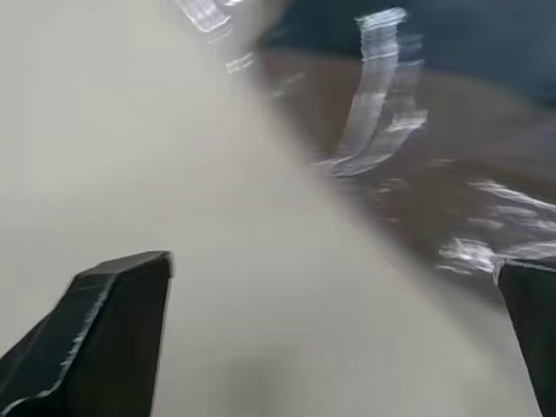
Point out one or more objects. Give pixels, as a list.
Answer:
- cap (514,119)

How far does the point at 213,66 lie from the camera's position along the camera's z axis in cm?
19.9

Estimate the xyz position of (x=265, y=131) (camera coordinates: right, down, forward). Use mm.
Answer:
(-4, -26, 190)

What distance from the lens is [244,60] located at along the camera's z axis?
0.663 feet

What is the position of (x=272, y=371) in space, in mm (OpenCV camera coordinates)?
(-1, 38, 125)

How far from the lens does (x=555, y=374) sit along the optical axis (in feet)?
0.271

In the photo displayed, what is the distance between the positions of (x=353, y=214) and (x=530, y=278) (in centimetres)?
9.2

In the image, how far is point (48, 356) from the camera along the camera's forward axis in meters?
0.062

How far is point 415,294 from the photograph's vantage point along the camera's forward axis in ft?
0.537

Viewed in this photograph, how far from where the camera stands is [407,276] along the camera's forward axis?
168mm

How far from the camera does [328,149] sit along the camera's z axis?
0.602 feet

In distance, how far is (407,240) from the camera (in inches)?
6.87
